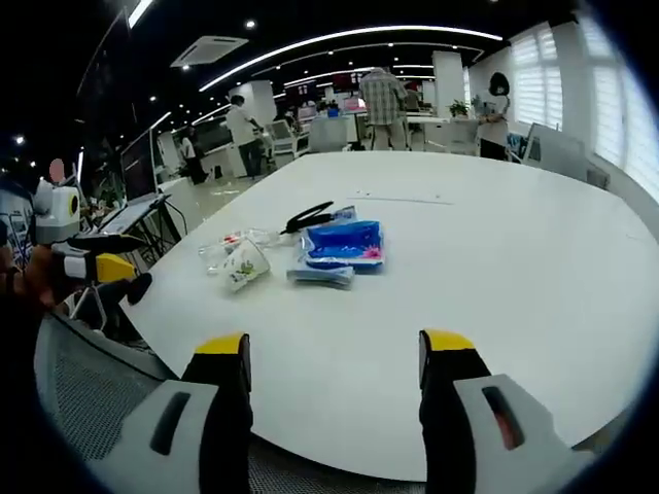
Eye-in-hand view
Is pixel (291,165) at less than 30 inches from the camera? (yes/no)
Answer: No.
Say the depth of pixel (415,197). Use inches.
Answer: From where the picture was taken, pixel (415,197) is about 21.8 inches away.
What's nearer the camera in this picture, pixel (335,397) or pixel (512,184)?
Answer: In the comparison between pixel (335,397) and pixel (512,184), the closer to the camera is pixel (335,397).
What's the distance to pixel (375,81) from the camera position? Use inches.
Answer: In this image, the depth of pixel (375,81) is roughly 80.5 inches.
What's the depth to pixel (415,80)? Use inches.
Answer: Looking through the camera, pixel (415,80) is about 178.2 inches away.
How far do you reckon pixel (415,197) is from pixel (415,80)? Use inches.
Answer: The 3D distance between pixel (415,197) and pixel (415,80) comes to 249.1 inches.
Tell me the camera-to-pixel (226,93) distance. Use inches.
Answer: Measured from the camera, pixel (226,93) is 170.0 inches away.
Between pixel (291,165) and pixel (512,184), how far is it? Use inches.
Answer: As the crow flies, pixel (512,184) to pixel (291,165) is 39.2 inches.
